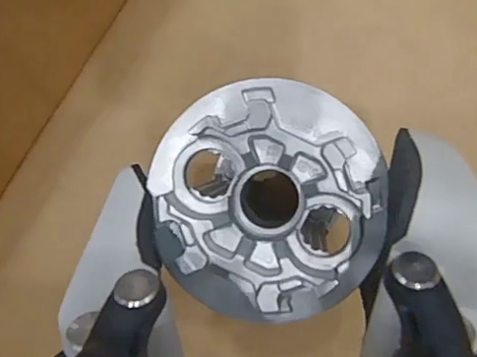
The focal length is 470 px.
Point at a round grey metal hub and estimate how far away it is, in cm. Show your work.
Pixel: (264, 202)
Edges: (267, 79), (267, 321)
Size in pixels = 321 − 79 = 242 px
Physical size ≈ 5.5 cm
Distance = focal length × physical size / size in pixels = 470 × 5.5 / 242 = 10.7 cm
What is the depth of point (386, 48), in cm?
17.3
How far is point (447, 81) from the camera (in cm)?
17.5
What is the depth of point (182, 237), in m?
0.106
